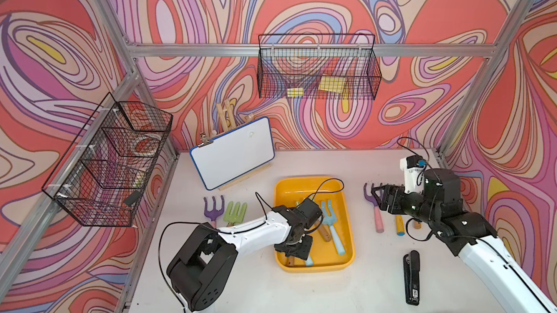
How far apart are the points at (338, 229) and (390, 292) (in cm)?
25.3
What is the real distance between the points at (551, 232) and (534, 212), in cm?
6.5
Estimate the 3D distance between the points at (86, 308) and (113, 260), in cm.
14.7
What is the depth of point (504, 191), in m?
0.898
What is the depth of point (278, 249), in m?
0.815
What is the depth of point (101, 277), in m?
0.819
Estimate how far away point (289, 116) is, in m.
1.143
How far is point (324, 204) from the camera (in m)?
1.023
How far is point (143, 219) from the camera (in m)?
1.035
